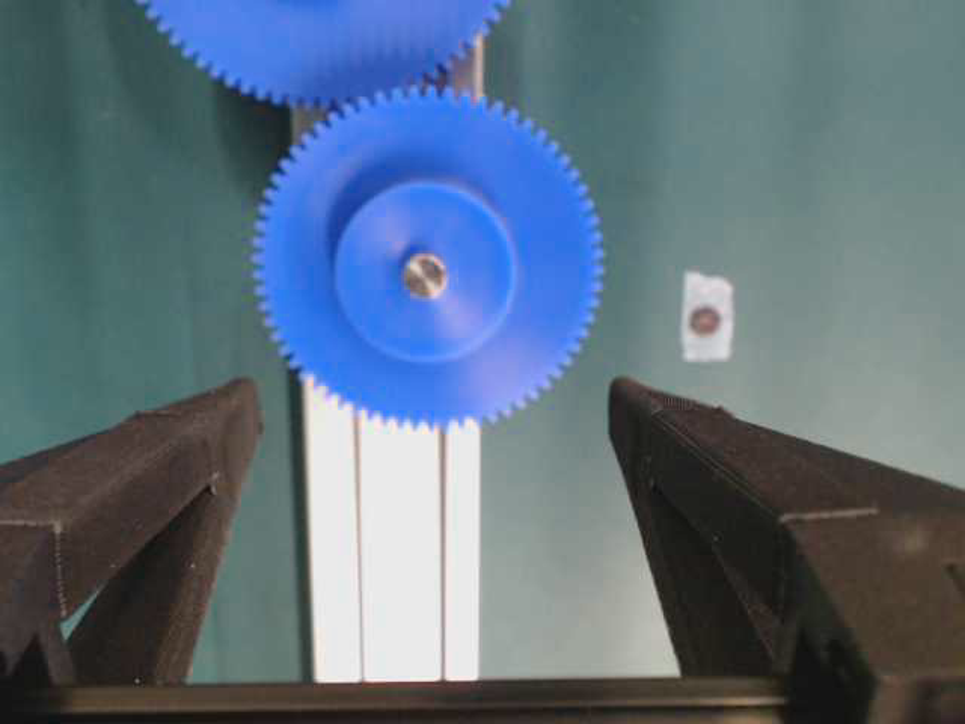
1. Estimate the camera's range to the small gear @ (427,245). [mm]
Around 264 mm.
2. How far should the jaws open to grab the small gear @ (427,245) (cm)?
I'd estimate 10.0 cm.
